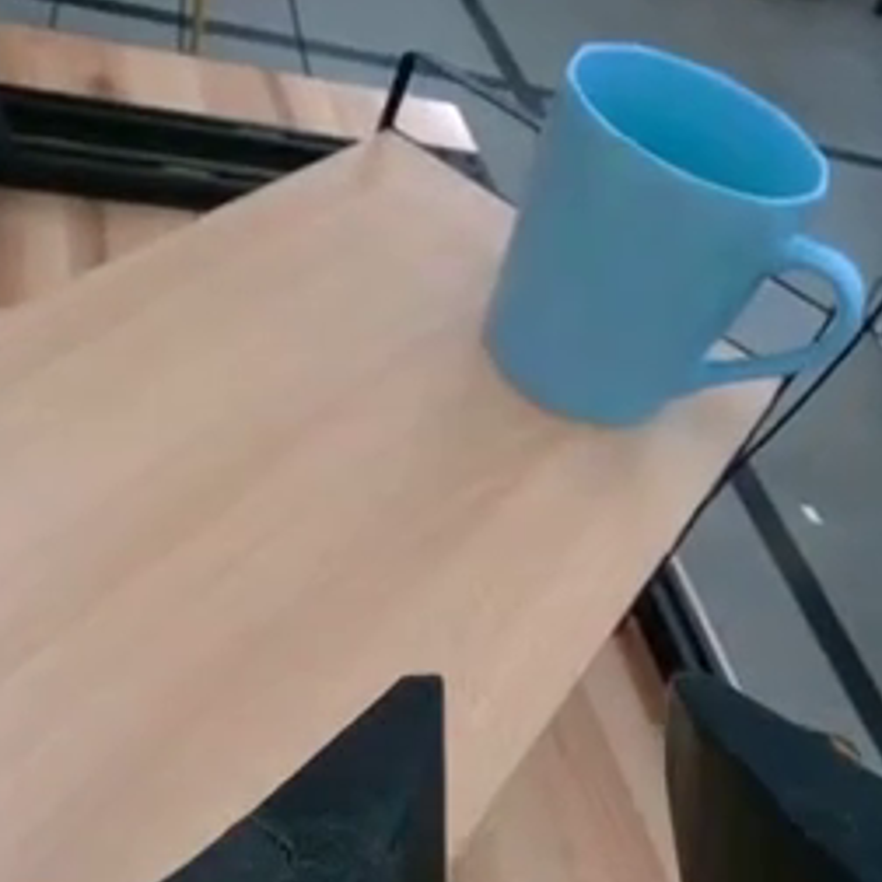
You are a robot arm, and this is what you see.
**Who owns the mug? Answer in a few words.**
Can't tell from the photo.

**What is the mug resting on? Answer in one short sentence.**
The mug is on a light wooden surface.

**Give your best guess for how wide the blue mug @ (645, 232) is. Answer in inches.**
4.3 in

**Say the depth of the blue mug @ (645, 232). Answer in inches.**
12.9 in

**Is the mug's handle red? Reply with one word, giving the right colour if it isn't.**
Blue

